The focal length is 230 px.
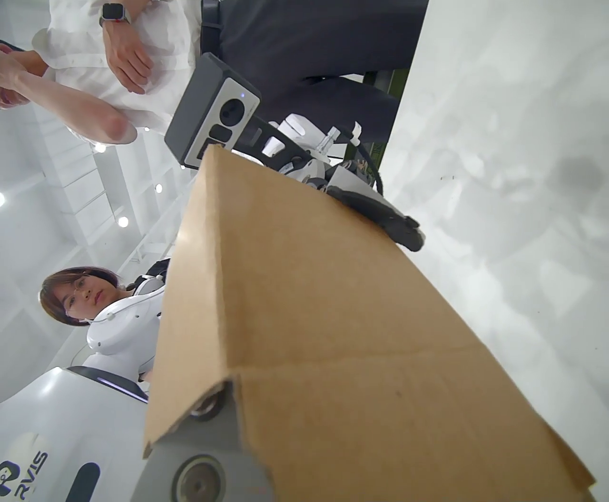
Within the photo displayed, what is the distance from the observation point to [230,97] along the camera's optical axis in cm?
13.6

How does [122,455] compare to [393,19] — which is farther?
[393,19]

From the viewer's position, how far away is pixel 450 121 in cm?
30.8

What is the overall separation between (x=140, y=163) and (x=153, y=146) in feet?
1.586

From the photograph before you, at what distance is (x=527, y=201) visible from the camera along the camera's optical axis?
0.207 m

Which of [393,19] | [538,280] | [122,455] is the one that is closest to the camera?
[538,280]

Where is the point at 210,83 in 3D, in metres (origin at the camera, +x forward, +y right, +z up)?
(0.130, -0.051, 0.093)

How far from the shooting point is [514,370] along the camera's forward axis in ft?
0.687

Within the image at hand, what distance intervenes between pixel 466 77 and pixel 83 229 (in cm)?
515.4

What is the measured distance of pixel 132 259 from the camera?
452.8 centimetres

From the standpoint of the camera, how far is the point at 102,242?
404.4 cm

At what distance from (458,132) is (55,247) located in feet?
16.879

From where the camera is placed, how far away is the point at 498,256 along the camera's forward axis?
0.237m

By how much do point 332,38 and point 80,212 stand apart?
486.0 cm

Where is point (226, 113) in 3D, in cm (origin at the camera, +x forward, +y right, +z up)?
(14.2, -4.5, 8.1)

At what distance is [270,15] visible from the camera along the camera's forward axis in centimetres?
42.8

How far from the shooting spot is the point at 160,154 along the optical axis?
15.540 feet

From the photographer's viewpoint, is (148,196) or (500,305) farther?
(148,196)

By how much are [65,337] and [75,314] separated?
160.66 inches

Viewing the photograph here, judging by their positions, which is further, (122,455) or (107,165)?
(107,165)

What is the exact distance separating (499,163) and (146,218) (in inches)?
221.74

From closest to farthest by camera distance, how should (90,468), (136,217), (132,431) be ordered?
1. (90,468)
2. (132,431)
3. (136,217)

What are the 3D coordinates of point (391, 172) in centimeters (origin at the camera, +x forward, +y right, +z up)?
(47.3, 20.1, 14.5)
